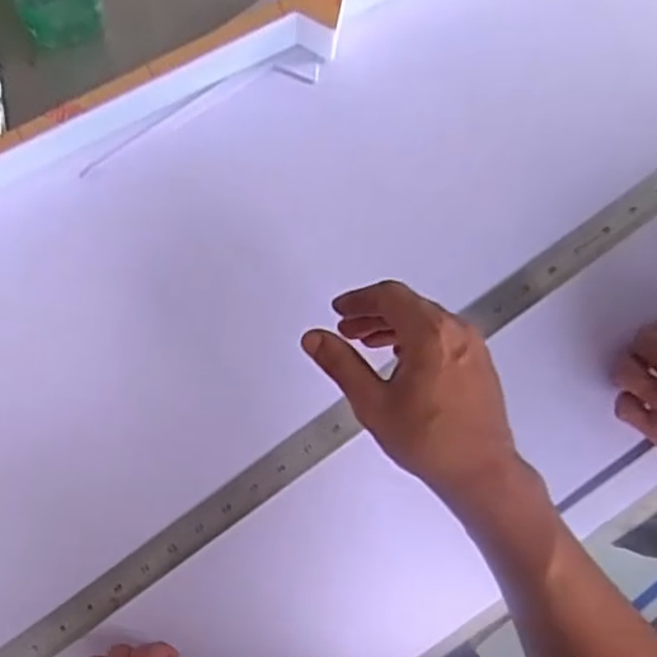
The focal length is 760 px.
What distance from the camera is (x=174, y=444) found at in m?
0.651

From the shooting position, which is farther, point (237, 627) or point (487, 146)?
point (487, 146)

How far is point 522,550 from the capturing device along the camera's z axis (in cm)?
37.4

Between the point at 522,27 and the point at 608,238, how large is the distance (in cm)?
18.7

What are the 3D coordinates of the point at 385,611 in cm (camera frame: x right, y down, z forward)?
(4.4, 21.8, 55.4)

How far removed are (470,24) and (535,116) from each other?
0.288 feet

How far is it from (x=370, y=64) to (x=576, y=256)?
0.212 metres

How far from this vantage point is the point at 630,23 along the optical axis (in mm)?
692

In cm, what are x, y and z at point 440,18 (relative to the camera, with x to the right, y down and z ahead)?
(8.3, -22.6, 64.9)

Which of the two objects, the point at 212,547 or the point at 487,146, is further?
the point at 487,146

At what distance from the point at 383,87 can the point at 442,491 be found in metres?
0.354

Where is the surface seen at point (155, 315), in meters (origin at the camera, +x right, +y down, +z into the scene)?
(-0.141, -0.005, 0.629)

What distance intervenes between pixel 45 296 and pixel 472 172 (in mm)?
361

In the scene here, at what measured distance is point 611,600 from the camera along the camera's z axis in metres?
0.356

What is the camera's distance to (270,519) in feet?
1.868

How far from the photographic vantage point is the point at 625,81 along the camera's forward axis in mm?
687

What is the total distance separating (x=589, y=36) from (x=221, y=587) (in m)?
0.532

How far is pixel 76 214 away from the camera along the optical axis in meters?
0.600

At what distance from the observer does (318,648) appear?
553 millimetres

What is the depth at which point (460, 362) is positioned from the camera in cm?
40.6
